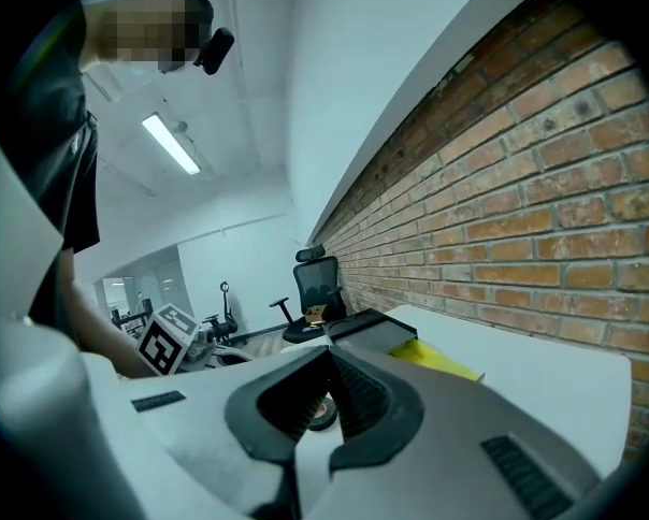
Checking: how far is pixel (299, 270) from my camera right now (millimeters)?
1751 mm
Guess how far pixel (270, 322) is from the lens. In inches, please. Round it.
107 in
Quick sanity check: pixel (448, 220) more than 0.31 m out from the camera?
Yes
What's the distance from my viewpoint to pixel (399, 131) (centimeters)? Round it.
48 cm
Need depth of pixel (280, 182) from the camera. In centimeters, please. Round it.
295 cm
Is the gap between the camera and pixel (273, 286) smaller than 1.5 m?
No
